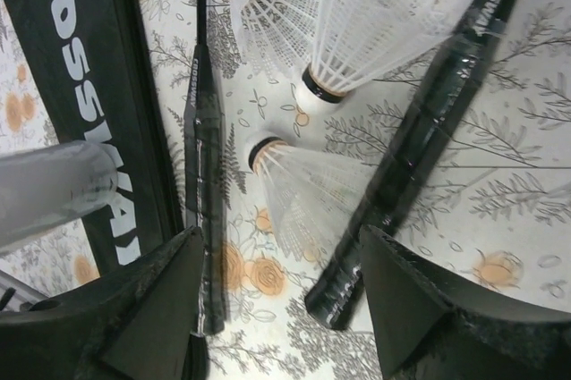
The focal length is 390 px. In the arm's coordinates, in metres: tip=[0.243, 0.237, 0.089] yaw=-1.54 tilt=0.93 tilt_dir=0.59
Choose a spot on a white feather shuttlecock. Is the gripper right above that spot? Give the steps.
White feather shuttlecock: at (314, 181)
Where the gripper would land: (356, 209)
Gap right in the picture: about -0.036 m
Gap up in the picture: about 0.010 m
Picture right, in the arm's axes = (cos(yaw), sin(yaw)) = (cos(-1.54), sin(-1.54)) = (0.031, -1.000)
Picture up, in the arm's axes = (-sin(yaw), cos(yaw)) = (1.000, 0.031)
Move = gap right * picture right + gap up * picture up = -0.036 * (0.031, -1.000) + 0.010 * (1.000, 0.031) = (0.009, 0.036) m
Goal = tip + move = (0.243, 0.237) + (0.009, 0.036) = (0.252, 0.273) m
Distance to move = sqrt(0.009^2 + 0.036^2) = 0.037 m
Lined up (within 0.02 m)? 0.037 >= 0.02, so no
